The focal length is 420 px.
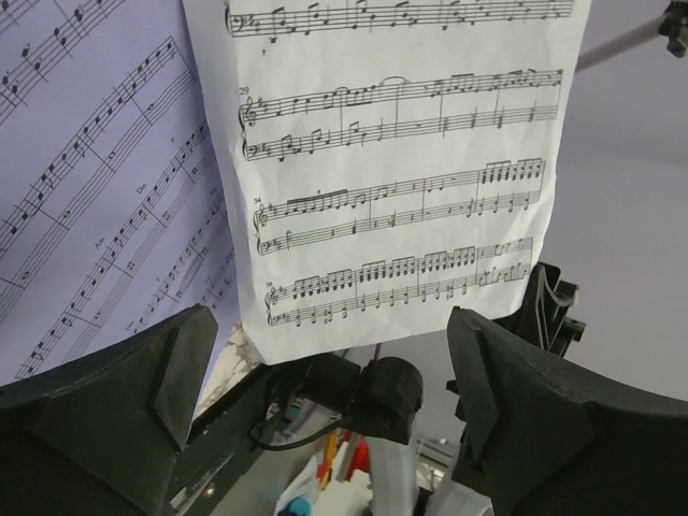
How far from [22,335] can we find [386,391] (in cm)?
36.6

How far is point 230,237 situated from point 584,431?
0.221m

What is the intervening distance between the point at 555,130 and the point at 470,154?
58 mm

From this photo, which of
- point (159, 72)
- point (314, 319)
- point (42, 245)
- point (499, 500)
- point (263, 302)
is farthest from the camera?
point (314, 319)

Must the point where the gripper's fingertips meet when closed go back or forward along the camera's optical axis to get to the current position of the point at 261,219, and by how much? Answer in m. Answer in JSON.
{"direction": "forward", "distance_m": 0.064}

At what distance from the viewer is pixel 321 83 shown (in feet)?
0.624

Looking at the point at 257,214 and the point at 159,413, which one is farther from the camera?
the point at 257,214

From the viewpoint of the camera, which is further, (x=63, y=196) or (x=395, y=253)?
(x=395, y=253)

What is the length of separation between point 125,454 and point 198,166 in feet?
0.477

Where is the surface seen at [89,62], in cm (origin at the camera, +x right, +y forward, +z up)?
(-8.4, 13.6, 6.5)

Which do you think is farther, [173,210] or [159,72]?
[173,210]

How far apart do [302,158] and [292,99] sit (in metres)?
0.028

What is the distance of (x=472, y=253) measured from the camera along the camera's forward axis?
0.275 metres

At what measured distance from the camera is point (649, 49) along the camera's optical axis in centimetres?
57.9

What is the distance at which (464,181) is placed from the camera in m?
0.248

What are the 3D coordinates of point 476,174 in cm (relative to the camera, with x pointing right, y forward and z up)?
(7.6, 24.9, 5.2)

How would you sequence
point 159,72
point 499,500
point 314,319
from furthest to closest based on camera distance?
point 314,319, point 159,72, point 499,500

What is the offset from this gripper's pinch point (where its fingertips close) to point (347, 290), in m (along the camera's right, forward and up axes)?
(0.007, 0.111, 0.002)

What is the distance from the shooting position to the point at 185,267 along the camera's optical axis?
22.3 cm

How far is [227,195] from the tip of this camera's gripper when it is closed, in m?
0.090

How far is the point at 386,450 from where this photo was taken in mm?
504

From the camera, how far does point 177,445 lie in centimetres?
11.6

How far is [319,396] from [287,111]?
1.240 ft

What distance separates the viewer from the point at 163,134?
0.175 metres

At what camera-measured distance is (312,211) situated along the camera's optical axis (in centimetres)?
22.3

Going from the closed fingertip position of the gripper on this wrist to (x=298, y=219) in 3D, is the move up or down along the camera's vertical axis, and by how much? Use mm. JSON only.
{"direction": "up", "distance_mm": 42}

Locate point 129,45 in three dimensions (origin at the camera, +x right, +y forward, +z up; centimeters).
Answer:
(-7.7, 14.7, 7.7)
